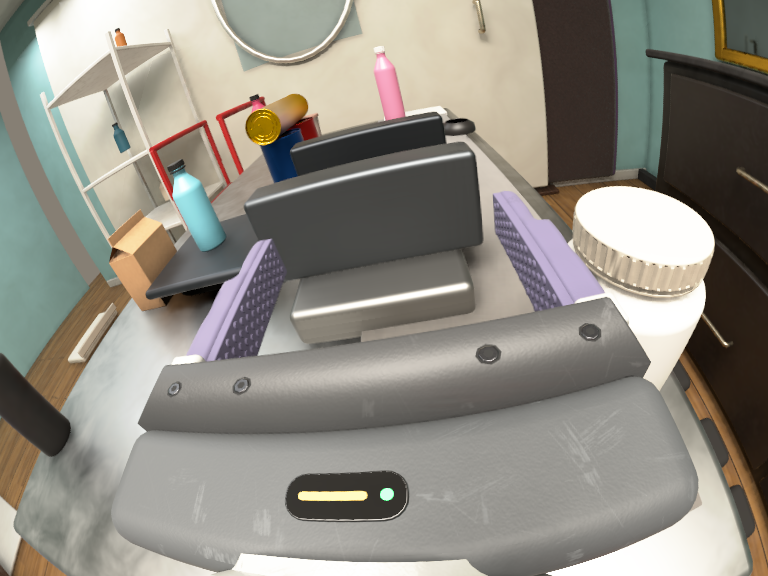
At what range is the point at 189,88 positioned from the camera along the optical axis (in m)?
1.546

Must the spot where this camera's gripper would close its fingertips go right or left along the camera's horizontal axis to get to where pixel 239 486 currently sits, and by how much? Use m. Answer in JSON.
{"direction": "left", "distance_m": 0.024}

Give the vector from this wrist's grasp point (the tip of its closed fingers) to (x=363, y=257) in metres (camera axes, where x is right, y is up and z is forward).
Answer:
(-0.018, 0.003, 0.152)

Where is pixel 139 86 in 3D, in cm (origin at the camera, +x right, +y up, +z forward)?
(-153.0, 126.1, 148.1)

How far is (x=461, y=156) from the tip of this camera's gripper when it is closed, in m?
0.136

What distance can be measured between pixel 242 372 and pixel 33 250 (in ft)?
12.910

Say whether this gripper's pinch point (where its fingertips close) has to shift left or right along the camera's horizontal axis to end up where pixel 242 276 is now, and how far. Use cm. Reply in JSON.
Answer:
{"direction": "left", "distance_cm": 5.6}

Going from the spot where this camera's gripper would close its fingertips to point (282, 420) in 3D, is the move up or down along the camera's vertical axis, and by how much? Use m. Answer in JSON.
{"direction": "down", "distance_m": 0.049}

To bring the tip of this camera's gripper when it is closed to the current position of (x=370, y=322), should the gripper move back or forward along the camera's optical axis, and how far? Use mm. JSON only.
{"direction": "forward", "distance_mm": 133}

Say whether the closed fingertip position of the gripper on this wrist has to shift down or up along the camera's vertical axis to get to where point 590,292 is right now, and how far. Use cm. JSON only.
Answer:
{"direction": "down", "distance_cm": 2.6}

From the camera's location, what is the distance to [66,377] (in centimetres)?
162.1

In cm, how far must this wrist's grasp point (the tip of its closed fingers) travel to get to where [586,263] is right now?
9.7

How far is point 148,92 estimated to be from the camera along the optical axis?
4.977 ft

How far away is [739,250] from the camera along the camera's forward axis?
57.9 cm

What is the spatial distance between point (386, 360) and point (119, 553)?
1.011 ft

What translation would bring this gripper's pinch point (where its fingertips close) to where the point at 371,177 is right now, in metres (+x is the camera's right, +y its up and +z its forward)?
(-0.009, 0.062, 0.106)

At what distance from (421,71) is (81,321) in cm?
334.1

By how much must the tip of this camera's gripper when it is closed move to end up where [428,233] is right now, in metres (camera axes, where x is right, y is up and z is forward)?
(0.039, 0.022, 0.137)

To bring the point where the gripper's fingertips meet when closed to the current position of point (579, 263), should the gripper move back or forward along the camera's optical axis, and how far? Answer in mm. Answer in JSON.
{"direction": "back", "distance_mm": 61}

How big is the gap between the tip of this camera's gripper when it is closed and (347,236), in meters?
0.144
